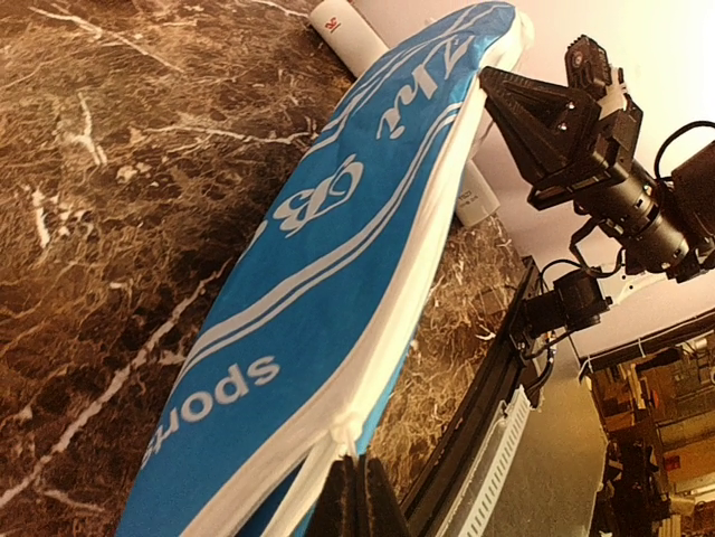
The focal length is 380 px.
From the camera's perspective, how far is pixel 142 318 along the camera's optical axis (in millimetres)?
207

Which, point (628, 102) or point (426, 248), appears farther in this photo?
point (628, 102)

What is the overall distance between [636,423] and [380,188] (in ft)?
13.958

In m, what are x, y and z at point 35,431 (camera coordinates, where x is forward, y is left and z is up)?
(0.139, 0.161, -0.083)

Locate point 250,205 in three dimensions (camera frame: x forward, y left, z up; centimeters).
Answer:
(29.8, 7.8, 5.2)

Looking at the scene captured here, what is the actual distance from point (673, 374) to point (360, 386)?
503.8 cm

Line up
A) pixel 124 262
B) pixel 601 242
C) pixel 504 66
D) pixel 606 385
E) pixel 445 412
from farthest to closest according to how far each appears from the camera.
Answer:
pixel 606 385 > pixel 601 242 > pixel 445 412 > pixel 504 66 > pixel 124 262

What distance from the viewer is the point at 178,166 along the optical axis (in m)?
0.263

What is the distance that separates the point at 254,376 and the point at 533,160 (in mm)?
213

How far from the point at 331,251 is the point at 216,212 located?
0.145m

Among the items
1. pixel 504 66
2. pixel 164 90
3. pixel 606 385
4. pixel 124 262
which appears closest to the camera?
pixel 124 262

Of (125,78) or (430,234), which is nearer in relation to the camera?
(430,234)

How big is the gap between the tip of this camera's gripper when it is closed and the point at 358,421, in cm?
1.8

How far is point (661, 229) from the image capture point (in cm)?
20.9

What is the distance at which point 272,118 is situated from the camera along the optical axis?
0.357m

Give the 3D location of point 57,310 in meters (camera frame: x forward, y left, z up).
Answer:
(0.172, 0.163, -0.023)

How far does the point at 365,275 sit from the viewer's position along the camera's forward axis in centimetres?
14.5

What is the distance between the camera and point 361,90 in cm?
26.6

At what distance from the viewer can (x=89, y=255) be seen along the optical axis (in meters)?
0.196

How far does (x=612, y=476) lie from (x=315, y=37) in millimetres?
3743

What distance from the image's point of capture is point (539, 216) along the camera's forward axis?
722 mm

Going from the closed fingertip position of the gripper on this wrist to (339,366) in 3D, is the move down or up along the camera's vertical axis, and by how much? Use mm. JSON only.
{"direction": "up", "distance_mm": 23}

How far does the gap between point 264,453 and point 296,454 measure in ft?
0.045

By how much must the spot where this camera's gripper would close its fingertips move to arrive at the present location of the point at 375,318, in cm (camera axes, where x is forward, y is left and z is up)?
(3.6, -0.7, 3.8)

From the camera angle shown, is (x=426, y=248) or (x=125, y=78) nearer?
(x=426, y=248)

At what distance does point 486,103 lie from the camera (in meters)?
0.226

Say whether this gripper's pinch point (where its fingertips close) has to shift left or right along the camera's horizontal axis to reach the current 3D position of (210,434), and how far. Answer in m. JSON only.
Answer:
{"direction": "left", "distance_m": 0.055}
